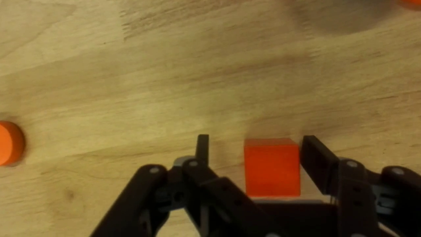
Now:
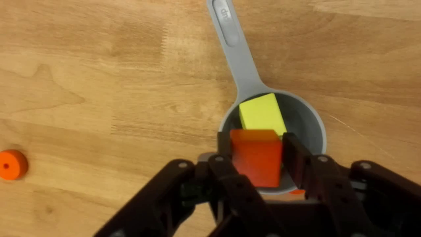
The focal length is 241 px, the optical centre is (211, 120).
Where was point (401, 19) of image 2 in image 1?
out of view
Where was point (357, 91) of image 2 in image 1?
out of view
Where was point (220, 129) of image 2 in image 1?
moved
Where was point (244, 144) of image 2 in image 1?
moved
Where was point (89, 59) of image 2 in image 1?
out of view
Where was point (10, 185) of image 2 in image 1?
[8, 178]
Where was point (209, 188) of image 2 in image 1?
on the gripper
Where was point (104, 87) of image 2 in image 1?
out of view
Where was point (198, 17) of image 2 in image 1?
out of view
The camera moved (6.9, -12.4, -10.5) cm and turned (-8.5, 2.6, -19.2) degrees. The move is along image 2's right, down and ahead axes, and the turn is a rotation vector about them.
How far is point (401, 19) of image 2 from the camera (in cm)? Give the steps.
Same point in image 1: out of view, so can't triangulate
Estimated depth ≈ 22.1 cm
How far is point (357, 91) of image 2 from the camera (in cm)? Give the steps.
Same point in image 1: out of view, so can't triangulate
Estimated depth ≈ 23.5 cm
